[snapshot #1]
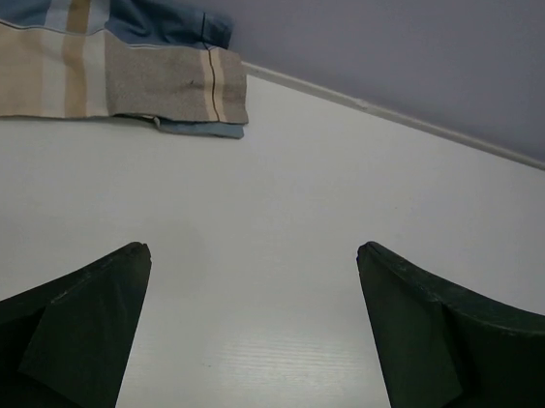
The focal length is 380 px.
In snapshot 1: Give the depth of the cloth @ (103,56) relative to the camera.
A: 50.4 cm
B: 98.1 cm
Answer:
A
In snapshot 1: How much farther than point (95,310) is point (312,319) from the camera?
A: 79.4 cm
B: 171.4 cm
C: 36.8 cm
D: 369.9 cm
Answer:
C
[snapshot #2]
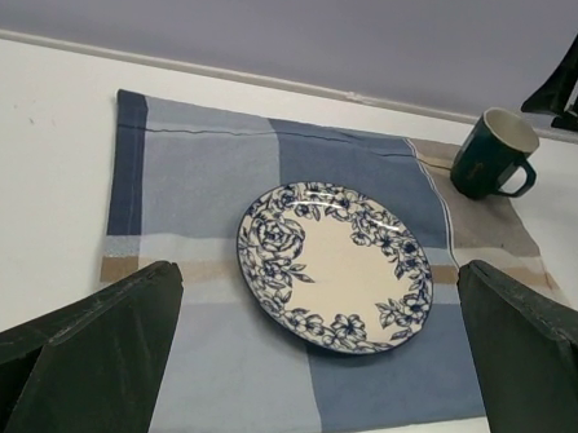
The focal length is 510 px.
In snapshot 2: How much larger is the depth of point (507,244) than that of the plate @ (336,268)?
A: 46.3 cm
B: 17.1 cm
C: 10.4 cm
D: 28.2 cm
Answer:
C
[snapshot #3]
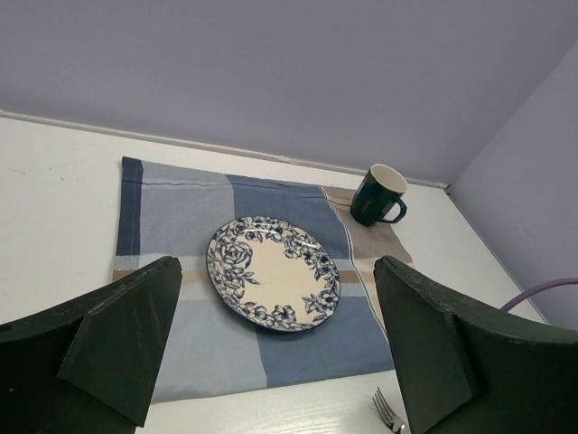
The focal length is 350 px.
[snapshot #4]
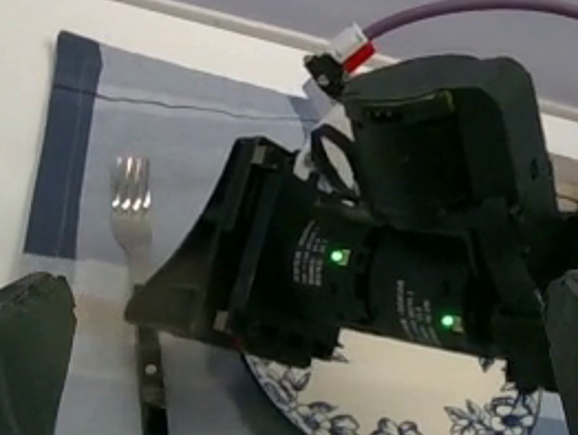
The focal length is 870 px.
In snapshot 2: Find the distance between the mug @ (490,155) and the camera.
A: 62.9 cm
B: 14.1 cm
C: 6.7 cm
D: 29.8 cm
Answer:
A
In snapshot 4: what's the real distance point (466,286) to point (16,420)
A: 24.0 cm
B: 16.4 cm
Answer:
A
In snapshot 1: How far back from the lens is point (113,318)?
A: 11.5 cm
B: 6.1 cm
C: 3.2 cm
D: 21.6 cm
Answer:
A
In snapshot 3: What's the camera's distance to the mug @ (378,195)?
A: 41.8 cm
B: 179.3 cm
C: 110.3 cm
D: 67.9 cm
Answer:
D
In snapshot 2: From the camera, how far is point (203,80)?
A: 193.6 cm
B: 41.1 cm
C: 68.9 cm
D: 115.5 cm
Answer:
C
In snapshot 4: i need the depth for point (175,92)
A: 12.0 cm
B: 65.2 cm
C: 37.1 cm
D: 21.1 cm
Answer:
B
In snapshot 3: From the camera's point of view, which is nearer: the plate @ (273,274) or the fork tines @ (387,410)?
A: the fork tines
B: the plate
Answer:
A
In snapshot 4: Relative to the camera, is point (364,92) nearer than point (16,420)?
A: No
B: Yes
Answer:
A
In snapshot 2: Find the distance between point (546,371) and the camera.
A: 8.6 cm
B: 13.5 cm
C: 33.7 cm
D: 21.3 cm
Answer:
A
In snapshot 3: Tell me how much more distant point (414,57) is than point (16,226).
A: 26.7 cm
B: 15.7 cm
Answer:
A
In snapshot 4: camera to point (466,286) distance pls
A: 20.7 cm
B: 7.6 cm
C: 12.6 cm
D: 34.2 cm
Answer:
D
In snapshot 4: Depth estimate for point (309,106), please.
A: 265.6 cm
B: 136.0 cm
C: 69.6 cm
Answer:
C
